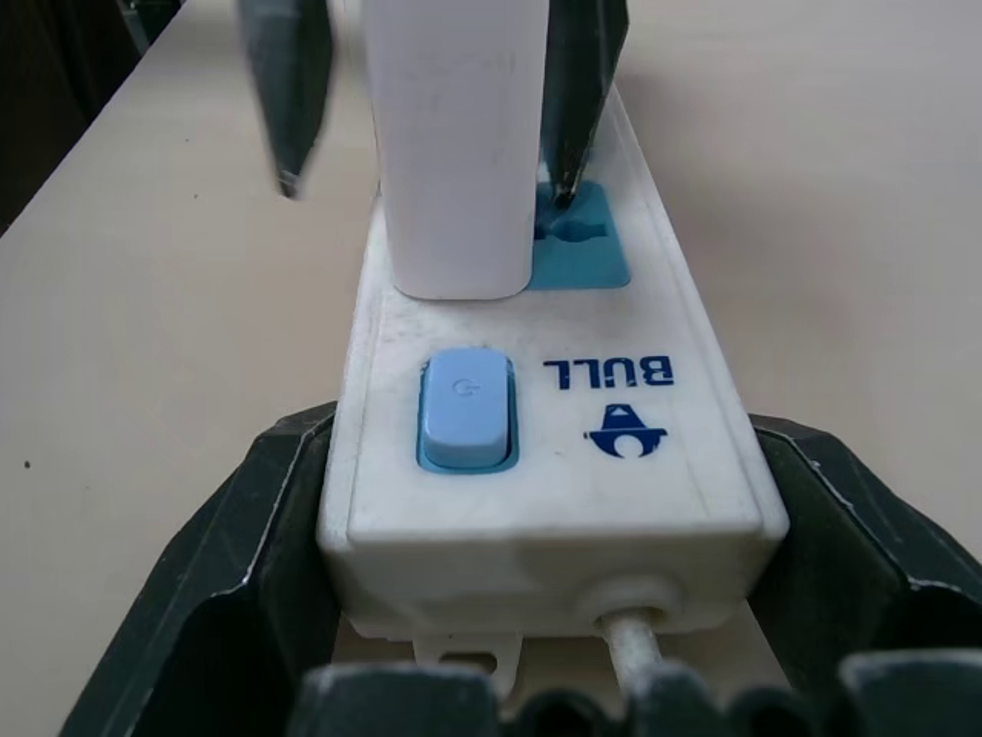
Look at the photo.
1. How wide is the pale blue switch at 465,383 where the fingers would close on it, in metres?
~0.011 m
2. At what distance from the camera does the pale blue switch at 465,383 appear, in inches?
~3.1 in
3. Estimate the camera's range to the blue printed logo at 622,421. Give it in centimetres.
~7.9 cm
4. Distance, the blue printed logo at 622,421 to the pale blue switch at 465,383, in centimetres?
~2.1 cm
